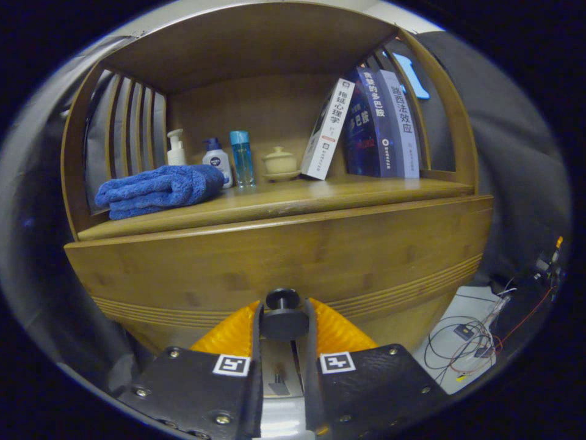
Seen from the camera, the bench near (x=280, y=205) lies at a depth of 17 centimetres.
Of point (x=244, y=111) and point (x=359, y=301), the shallower in depth is point (x=359, y=301).
From the lens, point (x=232, y=105) is about 44 centimetres away.
Point (x=271, y=298) has a depth from the camera of 15 centimetres.
